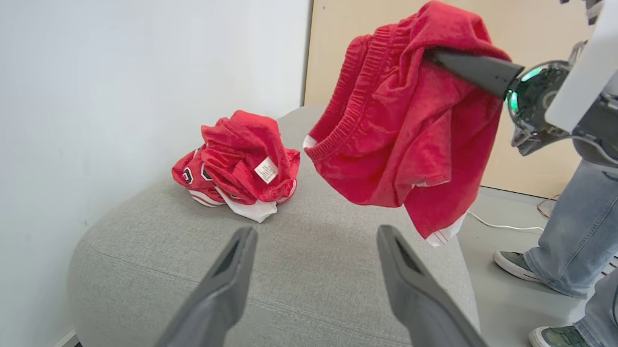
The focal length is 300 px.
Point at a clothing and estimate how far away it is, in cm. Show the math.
Location: (399, 142)
Opposite edges: (339, 76), (492, 147)
Apparent size = √((492 - 339)² + (147 - 76)²) = 169 px
Real size ≈ 14.2 cm
Distance from the camera = focal length · real size / apparent size = 300 · 14.2 / 169 = 25.2 cm
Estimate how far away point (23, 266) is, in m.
0.438
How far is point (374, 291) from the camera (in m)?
0.344
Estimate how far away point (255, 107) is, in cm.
108.1
